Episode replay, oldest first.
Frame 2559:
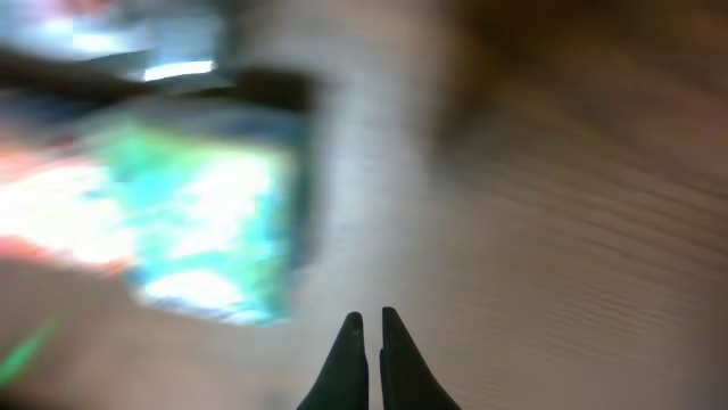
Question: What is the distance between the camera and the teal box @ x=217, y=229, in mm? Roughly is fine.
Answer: From the lens, the teal box @ x=217, y=229 is about 111 mm away.

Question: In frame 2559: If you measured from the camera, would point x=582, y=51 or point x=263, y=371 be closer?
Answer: Depth-wise, of point x=582, y=51 and point x=263, y=371, the nearer is point x=582, y=51.

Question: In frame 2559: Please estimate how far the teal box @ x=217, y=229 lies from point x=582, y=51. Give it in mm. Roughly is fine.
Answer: The estimated distance from point x=582, y=51 to the teal box @ x=217, y=229 is 110 mm.

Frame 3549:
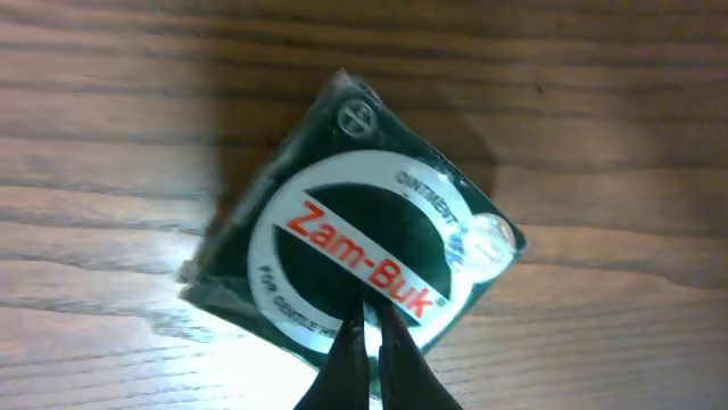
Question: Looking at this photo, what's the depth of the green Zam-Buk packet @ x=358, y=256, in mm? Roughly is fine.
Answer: Seen from the camera, the green Zam-Buk packet @ x=358, y=256 lies at a depth of 94 mm.

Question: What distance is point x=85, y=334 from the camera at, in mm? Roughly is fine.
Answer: The distance from the camera to point x=85, y=334 is 110 mm.

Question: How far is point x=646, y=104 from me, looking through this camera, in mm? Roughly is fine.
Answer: From the lens, point x=646, y=104 is about 115 mm away.

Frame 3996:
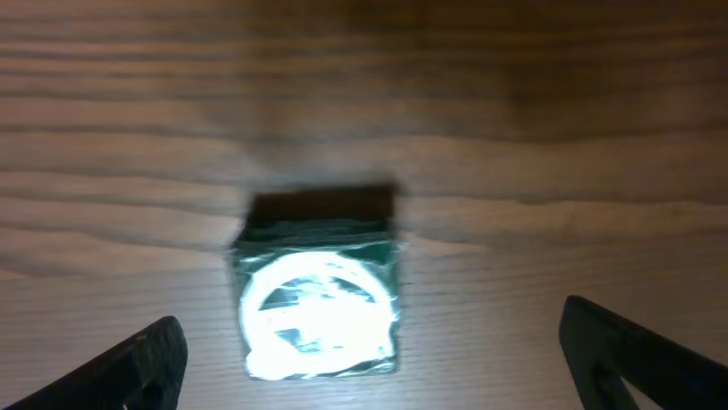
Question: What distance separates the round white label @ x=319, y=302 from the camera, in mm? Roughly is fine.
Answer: The round white label @ x=319, y=302 sits 138 mm from the camera.

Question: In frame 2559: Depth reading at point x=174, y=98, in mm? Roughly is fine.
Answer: Point x=174, y=98 appears at a camera distance of 100 mm.

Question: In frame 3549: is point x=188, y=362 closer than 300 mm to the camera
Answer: Yep.

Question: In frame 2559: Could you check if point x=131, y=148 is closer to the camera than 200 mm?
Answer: Yep.

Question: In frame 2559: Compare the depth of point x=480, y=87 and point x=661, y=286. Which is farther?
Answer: Of point x=480, y=87 and point x=661, y=286, the more remote from the camera is point x=661, y=286.

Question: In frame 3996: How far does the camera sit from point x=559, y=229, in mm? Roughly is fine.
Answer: Point x=559, y=229 lies at roughly 161 mm from the camera.

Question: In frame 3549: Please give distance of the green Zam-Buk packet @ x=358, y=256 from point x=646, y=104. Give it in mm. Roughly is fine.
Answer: Point x=646, y=104 lies at a distance from the green Zam-Buk packet @ x=358, y=256 of about 103 mm.

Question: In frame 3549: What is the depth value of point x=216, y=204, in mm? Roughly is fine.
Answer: Relative to the camera, point x=216, y=204 sits at a depth of 104 mm.

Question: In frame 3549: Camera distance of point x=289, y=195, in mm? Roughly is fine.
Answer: From where the picture was taken, point x=289, y=195 is about 90 mm away.

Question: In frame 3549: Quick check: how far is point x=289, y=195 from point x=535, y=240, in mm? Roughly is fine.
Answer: The 3D distance between point x=289, y=195 and point x=535, y=240 comes to 84 mm.

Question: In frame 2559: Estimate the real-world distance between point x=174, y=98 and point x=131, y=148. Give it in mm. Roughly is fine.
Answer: Going straight from point x=174, y=98 to point x=131, y=148 covers 18 mm.

